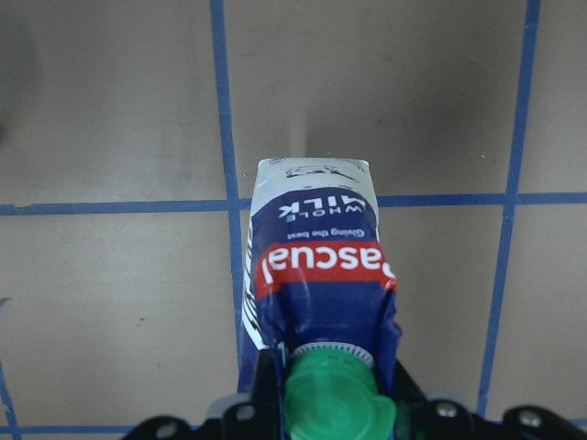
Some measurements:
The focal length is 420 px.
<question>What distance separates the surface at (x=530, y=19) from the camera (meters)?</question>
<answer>About 0.319 meters</answer>
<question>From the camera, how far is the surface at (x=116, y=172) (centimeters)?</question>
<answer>About 35.6 centimeters</answer>
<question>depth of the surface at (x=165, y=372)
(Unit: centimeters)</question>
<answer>About 41.6 centimeters</answer>
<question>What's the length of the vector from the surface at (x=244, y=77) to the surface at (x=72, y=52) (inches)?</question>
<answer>About 5.3 inches</answer>
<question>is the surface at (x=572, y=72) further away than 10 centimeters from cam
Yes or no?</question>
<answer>Yes</answer>
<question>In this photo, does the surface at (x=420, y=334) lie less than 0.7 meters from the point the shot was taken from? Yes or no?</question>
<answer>Yes</answer>
